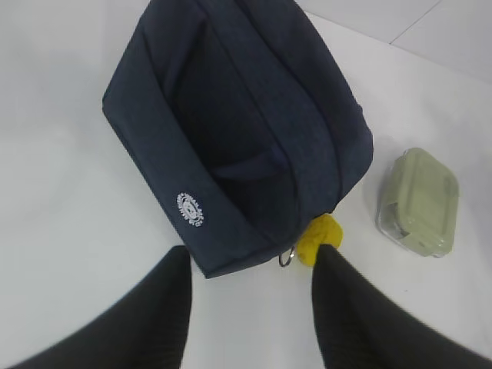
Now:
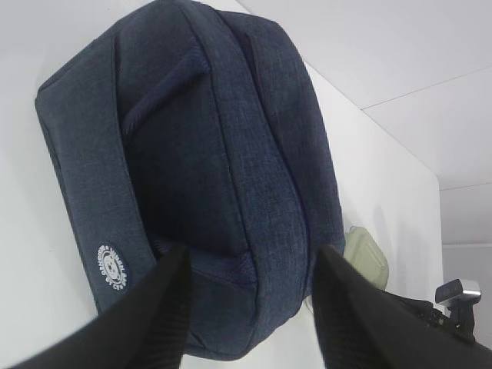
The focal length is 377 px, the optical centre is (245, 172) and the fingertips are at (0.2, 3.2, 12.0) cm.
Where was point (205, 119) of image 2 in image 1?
[216, 56]
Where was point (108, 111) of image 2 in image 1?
[151, 84]
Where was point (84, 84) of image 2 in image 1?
[131, 78]
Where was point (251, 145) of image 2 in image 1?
[259, 67]
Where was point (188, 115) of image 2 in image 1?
[205, 61]
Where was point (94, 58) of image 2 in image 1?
[132, 54]
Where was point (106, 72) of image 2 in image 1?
[142, 59]
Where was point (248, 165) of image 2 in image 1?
[260, 82]
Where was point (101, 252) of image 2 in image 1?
[180, 200]
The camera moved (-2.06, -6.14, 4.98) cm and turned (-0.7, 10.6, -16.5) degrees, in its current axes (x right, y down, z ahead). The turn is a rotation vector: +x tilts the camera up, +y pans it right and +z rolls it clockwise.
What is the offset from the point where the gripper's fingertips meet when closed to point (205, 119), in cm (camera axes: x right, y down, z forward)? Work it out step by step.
In image 1: (216, 56)
Lens distortion: small
Corrected for the turn = (216, 56) rotated by (0.7, -10.6, 16.5) degrees = (181, 34)
Disparity in y = 34 − 119 = -85 px
Pixels from centre = 34 − 172 = -138 px
Depth = (focal length × move down − pixels from centre × move ahead) / disparity = (377 × (-6.14) − (-138) × 4.98) / (-85) = (-2314.78 − (-687.24)) / (-85) = -1627.54 / (-85) = 19.1 cm
Right of the camera = (x − centre x) × depth / focal length = (205 − 245) × 19.1 / 377 = -2.0 cm
Down from the camera = (y − centre y) × depth / focal length = (119 − 172) × 19.1 / 377 = -2.7 cm
Offset = (right, down, depth) − fingertips = (-2.0, -2.7, 19.1) − (0.2, 3.2, 12.0) = (-2.2, -5.9, 7.1) cm
Between the fingers? no
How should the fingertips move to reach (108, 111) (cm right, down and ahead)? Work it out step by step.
In image 1: (151, 84)
Lens distortion: small
Corrected for the turn = (151, 84) rotated by (0.7, -10.6, 16.5) degrees = (105, 39)
Disparity in y = 39 − 111 = -72 px
Pixels from centre = 39 − 172 = -133 px
Depth = (focal length × move down − pixels from centre × move ahead) / disparity = (377 × (-6.14) − (-133) × 4.98) / (-72) = (-2314.78 − (-662.34)) / (-72) = -1652.44 / (-72) = 23.0 cm
Right of the camera = (x − centre x) × depth / focal length = (108 − 245) × 23.0 / 377 = -8.4 cm
Down from the camera = (y − centre y) × depth / focal length = (111 − 172) × 23.0 / 377 = -3.7 cm
Offset = (right, down, depth) − fingertips = (-8.4, -3.7, 23.0) − (0.2, 3.2, 12.0) = (-8.6, -6.9, 11.0) cm
Between the fingers? no
